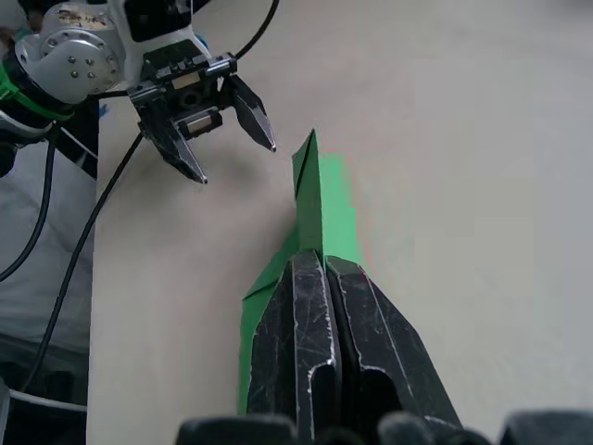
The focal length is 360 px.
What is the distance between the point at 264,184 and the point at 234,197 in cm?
2.7

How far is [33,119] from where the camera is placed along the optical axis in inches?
11.80

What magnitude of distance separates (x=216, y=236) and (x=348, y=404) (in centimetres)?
22.1

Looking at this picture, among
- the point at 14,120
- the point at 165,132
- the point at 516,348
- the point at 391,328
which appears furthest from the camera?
the point at 14,120

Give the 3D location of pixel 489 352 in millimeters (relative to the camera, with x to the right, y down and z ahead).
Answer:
(83, 57, 155)

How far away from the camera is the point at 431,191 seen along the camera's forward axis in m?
0.216

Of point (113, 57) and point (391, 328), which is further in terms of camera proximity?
point (113, 57)

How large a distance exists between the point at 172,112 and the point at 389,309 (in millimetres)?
233

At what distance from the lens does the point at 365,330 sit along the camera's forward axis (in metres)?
0.064

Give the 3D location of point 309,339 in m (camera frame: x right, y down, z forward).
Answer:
(0.002, 0.020, 0.060)

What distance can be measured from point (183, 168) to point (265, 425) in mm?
203

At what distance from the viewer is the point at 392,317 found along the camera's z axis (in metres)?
0.069

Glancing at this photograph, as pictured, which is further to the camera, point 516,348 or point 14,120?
point 14,120

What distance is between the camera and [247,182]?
29.3 cm

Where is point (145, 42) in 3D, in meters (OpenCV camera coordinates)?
(-0.098, -0.114, 0.231)

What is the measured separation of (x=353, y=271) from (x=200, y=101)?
0.220 meters

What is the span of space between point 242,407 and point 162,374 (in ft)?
0.220

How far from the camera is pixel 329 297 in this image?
0.072 metres

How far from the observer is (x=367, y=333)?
63mm

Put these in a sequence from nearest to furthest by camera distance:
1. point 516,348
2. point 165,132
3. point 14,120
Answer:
point 516,348 < point 165,132 < point 14,120

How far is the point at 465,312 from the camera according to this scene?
168 mm

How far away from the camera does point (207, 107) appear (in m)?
0.266

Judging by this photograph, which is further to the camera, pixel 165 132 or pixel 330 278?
pixel 165 132
